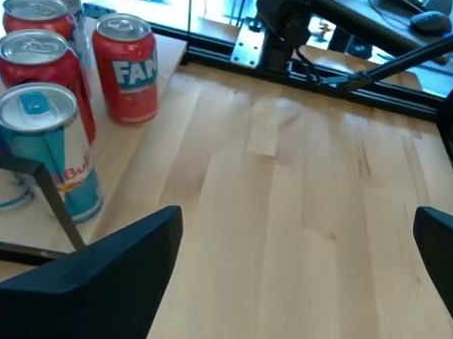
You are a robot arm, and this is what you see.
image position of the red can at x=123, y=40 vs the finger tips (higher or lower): Higher.
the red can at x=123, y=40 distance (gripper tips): 306 mm.
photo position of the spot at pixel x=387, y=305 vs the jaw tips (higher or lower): Lower.
